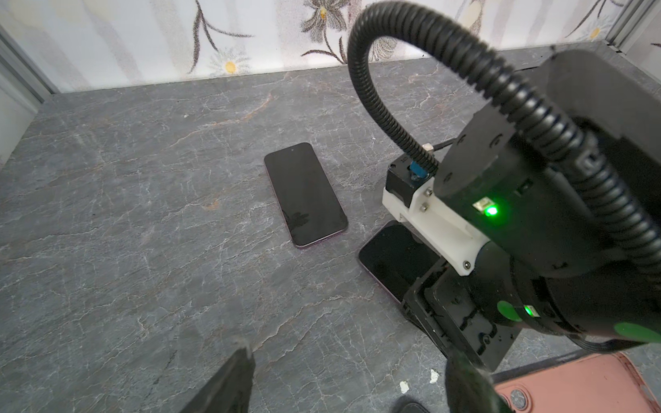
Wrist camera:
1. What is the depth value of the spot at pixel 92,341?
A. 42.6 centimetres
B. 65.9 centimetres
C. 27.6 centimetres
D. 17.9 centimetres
C
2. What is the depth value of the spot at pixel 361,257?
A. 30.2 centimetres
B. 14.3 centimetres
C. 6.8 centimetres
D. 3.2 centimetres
A
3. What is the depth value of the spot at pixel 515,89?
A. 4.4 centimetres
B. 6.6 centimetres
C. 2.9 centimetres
B
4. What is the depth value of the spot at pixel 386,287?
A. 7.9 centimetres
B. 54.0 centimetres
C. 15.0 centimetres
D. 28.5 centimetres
D
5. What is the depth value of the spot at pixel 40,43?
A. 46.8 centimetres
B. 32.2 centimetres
A
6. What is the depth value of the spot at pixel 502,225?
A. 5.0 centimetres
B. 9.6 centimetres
B
